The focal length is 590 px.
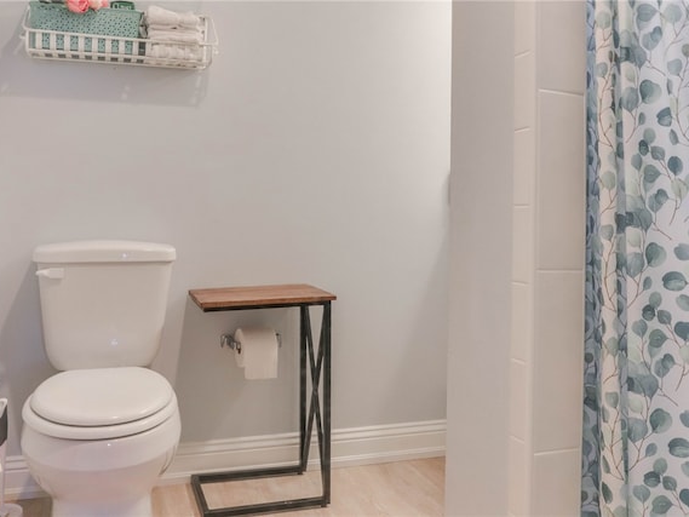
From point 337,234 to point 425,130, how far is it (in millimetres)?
627

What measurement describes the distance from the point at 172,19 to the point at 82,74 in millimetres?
401

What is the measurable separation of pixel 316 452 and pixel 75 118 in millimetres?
1644

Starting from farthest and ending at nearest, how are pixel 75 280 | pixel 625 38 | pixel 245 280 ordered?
pixel 245 280 > pixel 75 280 > pixel 625 38

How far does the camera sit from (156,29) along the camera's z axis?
216 centimetres

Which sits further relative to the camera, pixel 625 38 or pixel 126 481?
pixel 126 481

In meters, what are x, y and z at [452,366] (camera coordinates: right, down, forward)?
(0.20, 0.20, 1.10)

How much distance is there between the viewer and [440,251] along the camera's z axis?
8.90 feet

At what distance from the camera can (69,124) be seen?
2.21m

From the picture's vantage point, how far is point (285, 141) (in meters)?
2.47

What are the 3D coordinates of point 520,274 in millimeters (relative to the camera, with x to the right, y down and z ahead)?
(279, 25, 944)

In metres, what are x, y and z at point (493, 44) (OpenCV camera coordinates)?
(0.25, -0.36, 1.00)

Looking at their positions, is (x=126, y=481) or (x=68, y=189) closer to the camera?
(x=126, y=481)

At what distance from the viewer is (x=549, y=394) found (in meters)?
0.93

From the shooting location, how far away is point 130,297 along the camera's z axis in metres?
2.10

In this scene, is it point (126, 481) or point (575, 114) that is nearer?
point (575, 114)

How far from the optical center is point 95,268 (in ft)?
6.74

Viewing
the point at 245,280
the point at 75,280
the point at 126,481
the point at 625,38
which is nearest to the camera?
the point at 625,38

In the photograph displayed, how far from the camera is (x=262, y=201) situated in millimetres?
2447

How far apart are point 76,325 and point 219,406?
67 centimetres

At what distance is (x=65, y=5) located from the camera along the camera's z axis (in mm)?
2093

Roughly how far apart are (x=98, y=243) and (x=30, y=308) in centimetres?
39

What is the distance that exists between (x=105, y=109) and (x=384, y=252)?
4.16ft
